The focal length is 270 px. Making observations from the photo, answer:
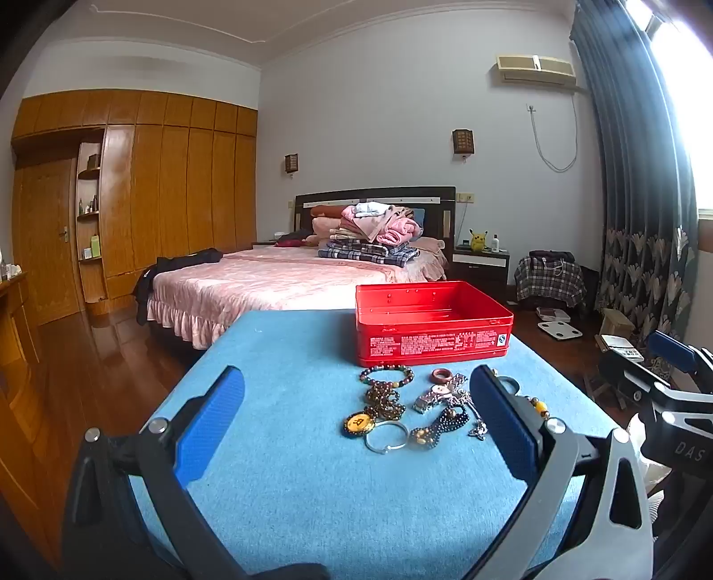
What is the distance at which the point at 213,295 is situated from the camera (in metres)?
1.030

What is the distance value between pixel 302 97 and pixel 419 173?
6.538 ft

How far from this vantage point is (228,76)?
2.677 metres

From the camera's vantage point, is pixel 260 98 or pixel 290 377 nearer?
pixel 290 377

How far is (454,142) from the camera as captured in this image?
221.2 centimetres

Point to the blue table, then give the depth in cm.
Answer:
[289, 468], 20.7 cm

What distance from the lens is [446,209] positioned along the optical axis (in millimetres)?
2405

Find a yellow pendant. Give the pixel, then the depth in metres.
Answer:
(358, 424), 0.262 metres

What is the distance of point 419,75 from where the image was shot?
2.171 metres

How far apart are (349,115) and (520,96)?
6.261 feet

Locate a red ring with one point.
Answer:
[442,376]

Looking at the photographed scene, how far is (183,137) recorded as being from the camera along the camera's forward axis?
2454 mm

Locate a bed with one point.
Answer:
[276,280]

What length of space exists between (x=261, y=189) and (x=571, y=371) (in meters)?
4.049

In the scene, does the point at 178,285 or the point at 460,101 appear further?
the point at 460,101

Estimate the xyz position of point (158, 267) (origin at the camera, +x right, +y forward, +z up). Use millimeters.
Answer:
(-1310, 1451, 168)

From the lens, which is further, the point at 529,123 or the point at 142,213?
the point at 142,213

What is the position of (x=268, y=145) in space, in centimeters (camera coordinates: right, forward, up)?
(-128.6, 338.2, 211.2)

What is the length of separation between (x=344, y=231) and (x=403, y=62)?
89.69 inches

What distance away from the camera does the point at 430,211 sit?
248.0 centimetres

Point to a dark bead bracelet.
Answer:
(387, 374)

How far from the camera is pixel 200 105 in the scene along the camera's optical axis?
249.8 cm

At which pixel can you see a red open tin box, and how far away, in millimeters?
[432, 330], 372 millimeters
